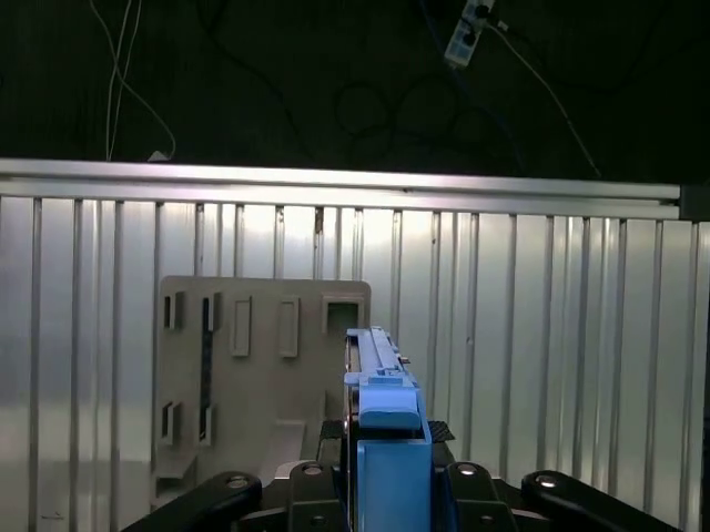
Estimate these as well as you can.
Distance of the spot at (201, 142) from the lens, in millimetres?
~1271 millimetres
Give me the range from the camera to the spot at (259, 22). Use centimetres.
~127 centimetres
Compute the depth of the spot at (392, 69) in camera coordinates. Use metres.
~1.28 metres
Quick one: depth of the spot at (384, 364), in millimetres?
~166 millimetres
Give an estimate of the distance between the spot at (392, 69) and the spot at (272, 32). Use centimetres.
~36 centimetres
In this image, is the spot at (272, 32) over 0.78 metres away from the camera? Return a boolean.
True
